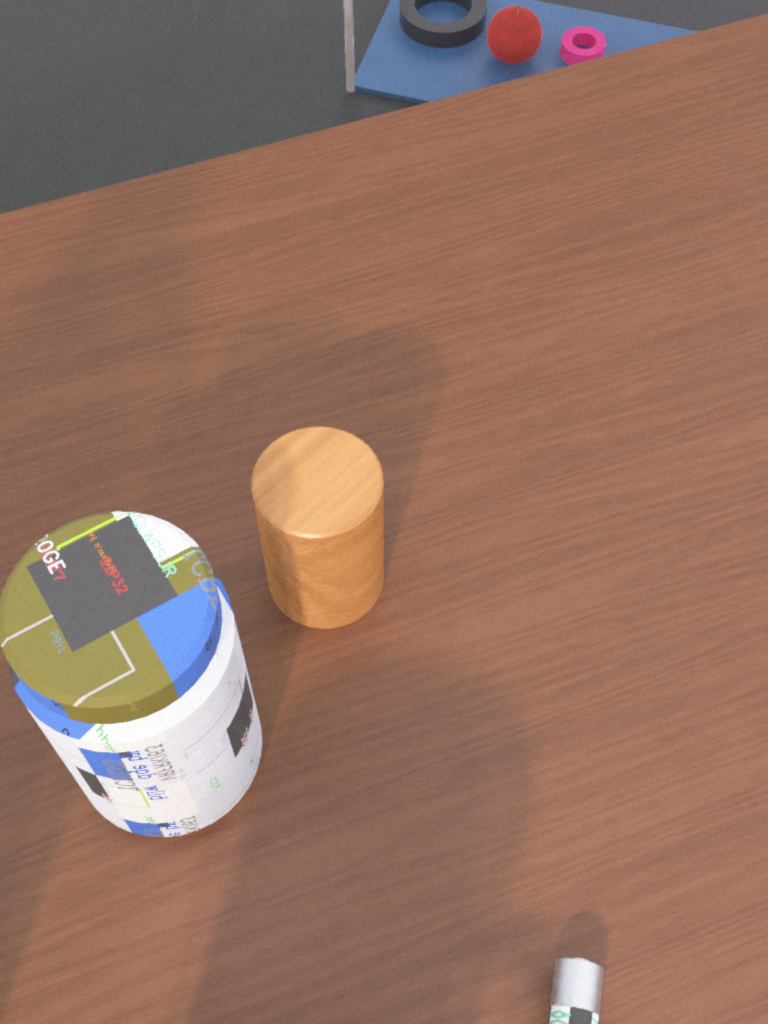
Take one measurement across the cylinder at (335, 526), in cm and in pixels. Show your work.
True size: about 3.9 cm
Endpoints: (259, 528), (383, 526)
Apparent size = sqrt((383 - 259)^2 + (528 - 526)^2) = 124 px
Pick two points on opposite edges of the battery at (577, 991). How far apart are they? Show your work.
True size: about 1.4 cm
Endpoints: (552, 989), (601, 994)
Apparent size = sqrt((601 - 552)^2 + (994 - 989)^2) = 49 px
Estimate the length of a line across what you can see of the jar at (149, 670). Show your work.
True size: about 5.7 cm
Endpoints: (27, 708), (240, 643)
Apparent size = sqrt((240 - 27)^2 + (708 - 643)^2) = 223 px
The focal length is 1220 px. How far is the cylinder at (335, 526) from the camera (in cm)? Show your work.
Distance = focal length * true size / apparent size = 1220 * 3.9 / 124 = 38.4 cm
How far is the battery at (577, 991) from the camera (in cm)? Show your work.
Distance = focal length * true size / apparent size = 1220 * 1.4 / 49 = 34.9 cm
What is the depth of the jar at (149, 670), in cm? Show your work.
Distance = focal length * true size / apparent size = 1220 * 5.7 / 223 = 31.2 cm
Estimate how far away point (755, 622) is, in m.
0.424
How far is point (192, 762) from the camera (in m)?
0.335
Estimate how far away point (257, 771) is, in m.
0.397
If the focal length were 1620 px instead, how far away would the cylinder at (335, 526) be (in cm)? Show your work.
Distance = focal length * true size / apparent size = 1620 * 3.9 / 124 = 51.0 cm
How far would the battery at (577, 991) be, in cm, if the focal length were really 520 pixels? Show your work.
Distance = focal length * true size / apparent size = 520 * 1.4 / 49 = 14.9 cm
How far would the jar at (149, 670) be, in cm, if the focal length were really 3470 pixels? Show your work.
Distance = focal length * true size / apparent size = 3470 * 5.7 / 223 = 88.7 cm
